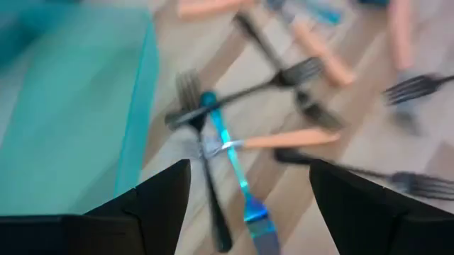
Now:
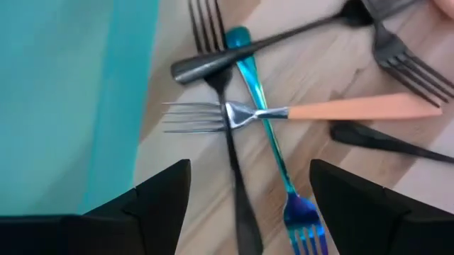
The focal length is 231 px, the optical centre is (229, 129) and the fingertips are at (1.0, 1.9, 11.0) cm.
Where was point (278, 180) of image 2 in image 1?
[239, 193]
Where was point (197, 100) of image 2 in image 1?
[183, 138]
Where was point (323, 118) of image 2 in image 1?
[268, 146]
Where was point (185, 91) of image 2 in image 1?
[174, 132]
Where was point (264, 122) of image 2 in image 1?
[229, 151]
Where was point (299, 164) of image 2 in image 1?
[253, 179]
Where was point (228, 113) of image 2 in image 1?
[204, 146]
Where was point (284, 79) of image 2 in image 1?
[240, 122]
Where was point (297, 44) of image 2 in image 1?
[247, 100]
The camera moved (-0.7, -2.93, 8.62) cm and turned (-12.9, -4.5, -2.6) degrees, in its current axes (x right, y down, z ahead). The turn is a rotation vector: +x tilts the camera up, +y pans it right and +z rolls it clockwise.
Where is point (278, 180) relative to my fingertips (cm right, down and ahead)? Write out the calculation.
Same point in image 1: (239, 193)
Lens distortion: small
Without the rotation = (239, 193) rotated by (12.9, 4.5, 2.6) degrees = (255, 140)
Parallax in y = 140 - 180 = -40 px
Pixels from centre = 140 - 129 = 11 px
Depth = (focal length * move down - pixels from centre * move ahead) / parallax = (231 * (-2.93) - 11 * 8.62) / (-40) = (-676.83 - 94.82) / (-40) = -771.65 / (-40) = 19.3 cm
Right of the camera = (x - centre x) * depth / focal length = (278 - 229) * 19.3 / 231 = 4.1 cm
Down from the camera = (y - centre y) * depth / focal length = (180 - 129) * 19.3 / 231 = 4.3 cm
From the fingertips = (right, down, depth) - fingertips = (4.1, 4.3, 19.3) - (1.0, 1.9, 11.0) = (3.1, 2.4, 8.3) cm
Between the fingers? no
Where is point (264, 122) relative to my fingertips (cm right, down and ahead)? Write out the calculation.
Same point in image 1: (229, 151)
Lens distortion: small
Without the rotation = (229, 151) rotated by (12.9, 4.5, 2.6) degrees = (247, 99)
Parallax in y = 99 - 122 = -23 px
Pixels from centre = 99 - 129 = -30 px
Depth = (focal length * move down - pixels from centre * move ahead) / parallax = (231 * (-2.93) - (-30) * 8.62) / (-23) = (-676.83 - (-258.6)) / (-23) = -418.23 / (-23) = 18.2 cm
Right of the camera = (x - centre x) * depth / focal length = (264 - 229) * 18.2 / 231 = 2.8 cm
Down from the camera = (y - centre y) * depth / focal length = (122 - 129) * 18.2 / 231 = -0.6 cm
From the fingertips = (right, down, depth) - fingertips = (2.8, -0.6, 18.2) - (1.0, 1.9, 11.0) = (1.8, -2.5, 7.2) cm
Between the fingers? no
